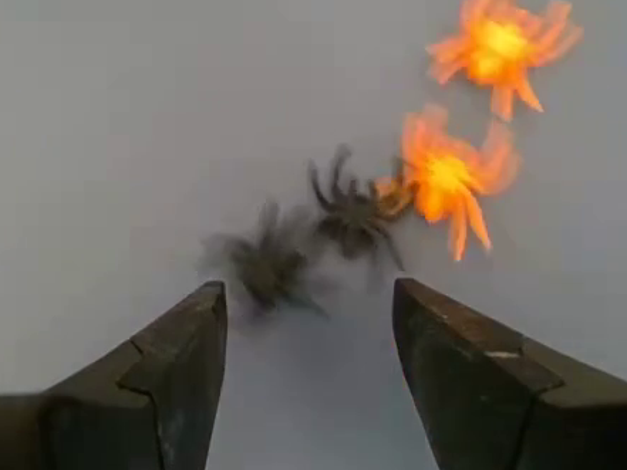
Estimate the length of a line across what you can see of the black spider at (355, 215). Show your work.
Physical size: about 1.7 cm
Edge pixels: (322, 236), (380, 200)
Apparent size = sqrt((380 - 322)^2 + (236 - 200)^2) = 68 px
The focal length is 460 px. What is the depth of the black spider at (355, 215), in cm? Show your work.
Depth = focal length * physical size / apparent size = 460 * 1.7 / 68 = 11.5 cm
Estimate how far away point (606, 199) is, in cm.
11.1
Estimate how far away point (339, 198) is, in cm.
11.9
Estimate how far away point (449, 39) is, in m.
0.12
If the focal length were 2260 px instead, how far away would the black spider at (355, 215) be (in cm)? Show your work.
Depth = focal length * physical size / apparent size = 2260 * 1.7 / 68 = 56.5 cm
